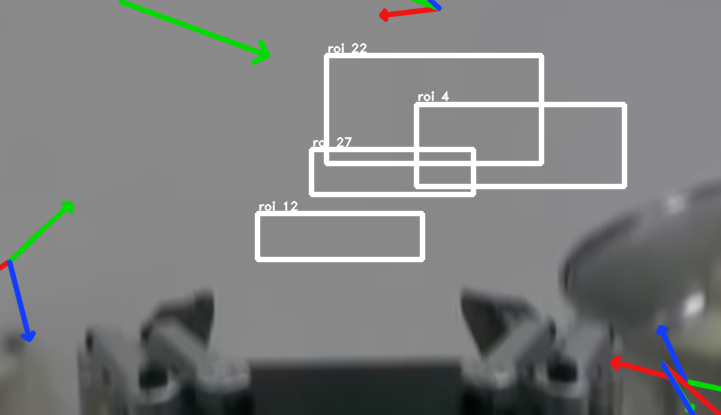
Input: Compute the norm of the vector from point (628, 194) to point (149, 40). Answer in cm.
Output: Just about 49.5 centimeters.
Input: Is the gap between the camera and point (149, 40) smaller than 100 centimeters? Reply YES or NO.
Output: YES
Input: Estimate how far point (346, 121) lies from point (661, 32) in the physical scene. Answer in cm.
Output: Roughly 30.9 centimeters.
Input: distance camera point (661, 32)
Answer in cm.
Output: Looks like 59.6 centimeters.
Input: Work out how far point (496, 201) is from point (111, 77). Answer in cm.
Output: They're about 40.6 centimeters apart.
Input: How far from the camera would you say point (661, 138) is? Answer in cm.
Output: Estimated at 61.2 centimeters.
